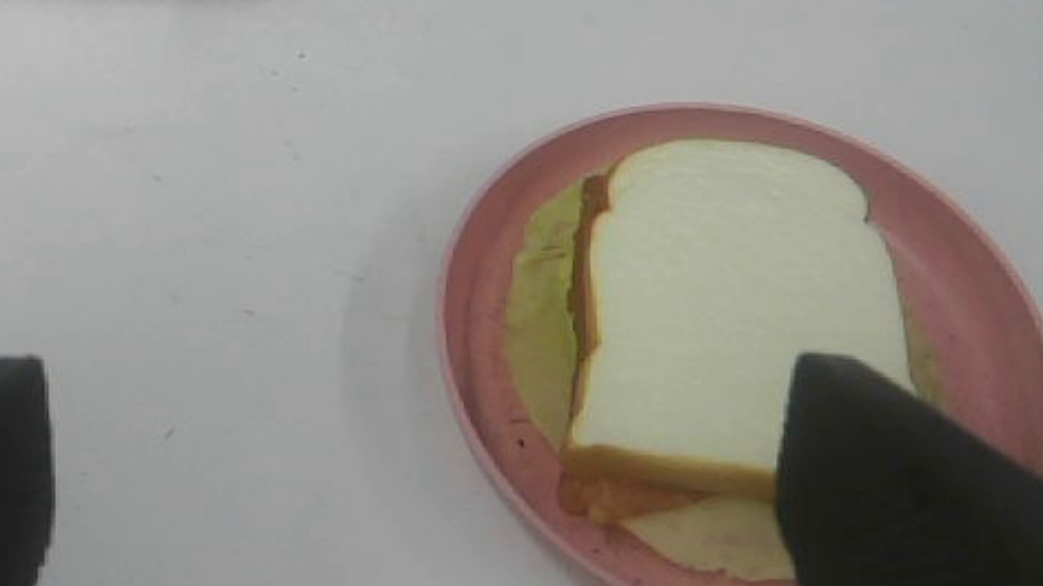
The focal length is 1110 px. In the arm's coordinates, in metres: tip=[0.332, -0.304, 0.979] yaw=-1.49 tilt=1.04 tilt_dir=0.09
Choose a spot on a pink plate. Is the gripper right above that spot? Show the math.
Pink plate: at (482, 302)
Spot straight below the gripper: below the picture
Gap right in the picture ≈ 0.028 m
Gap up in the picture ≈ 0.161 m
Picture right, in the arm's axes = (cos(yaw), sin(yaw)) = (cos(-1.49), sin(-1.49)) = (0.081, -0.997)
Picture up, in the arm's axes = (-sin(yaw), cos(yaw)) = (0.997, 0.081)
Move = gap right × picture right + gap up × picture up = 0.028 × (0.081, -0.997) + 0.161 × (0.997, 0.081) = (0.163, -0.015) m
Goal = tip + move = (0.332, -0.304) + (0.163, -0.015) = (0.495, -0.319) m
Length of the move = √(0.163² + (-0.015)²) = 0.164 m
Lined up (within 0.02 m)? 0.164 ≥ 0.02, so no
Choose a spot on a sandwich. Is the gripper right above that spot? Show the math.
Sandwich: at (715, 311)
Spot straight below the gripper: below the picture
Gap right in the picture ≈ 0.101 m
Gap up in the picture ≈ 0.134 m
Picture right, in the arm's axes = (cos(yaw), sin(yaw)) = (cos(-1.49), sin(-1.49)) = (0.081, -0.997)
Picture up, in the arm's axes = (-sin(yaw), cos(yaw)) = (0.997, 0.081)
Move = gap right × picture right + gap up × picture up = 0.101 × (0.081, -0.997) + 0.134 × (0.997, 0.081) = (0.142, -0.090) m
Goal = tip + move = (0.332, -0.304) + (0.142, -0.090) = (0.474, -0.394) m
Length of the move = √(0.142² + (-0.090)²) = 0.168 m
Lined up (within 0.02 m)? 0.168 ≥ 0.02, so no
